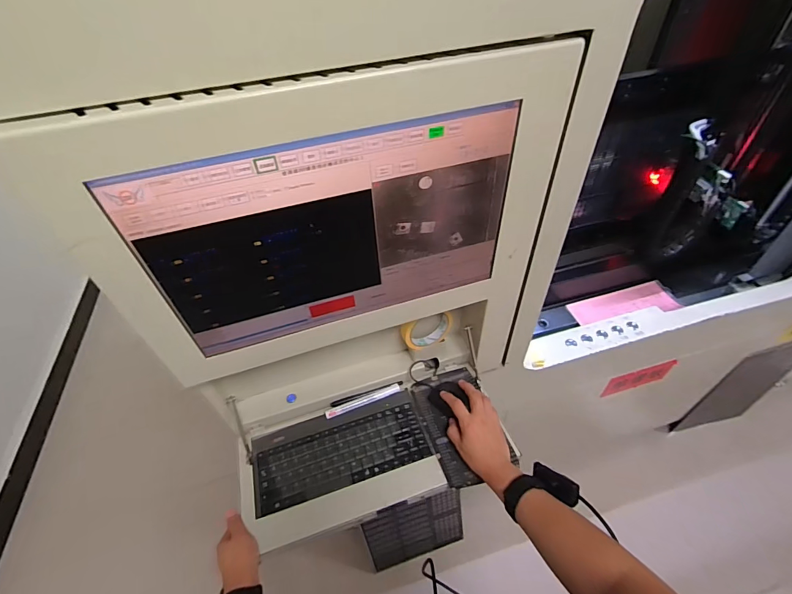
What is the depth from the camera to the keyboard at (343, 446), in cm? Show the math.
Edges: (253, 480), (420, 420)
True span across the view ~ 30.5 cm
Apparent span = sqrt((420 - 253)**2 + (480 - 420)**2) = 177 px
Focal length ~ 390 px
Depth = focal length * true span / apparent span = 390 * 30.5 / 177 = 67.2 cm
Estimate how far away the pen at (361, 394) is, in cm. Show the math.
Edges: (329, 406), (402, 381)
True span across the view ~ 14.5 cm
Apparent span = sqrt((402 - 329)**2 + (406 - 381)**2) = 77 px
Depth = focal length * true span / apparent span = 390 * 14.5 / 77 = 73.4 cm
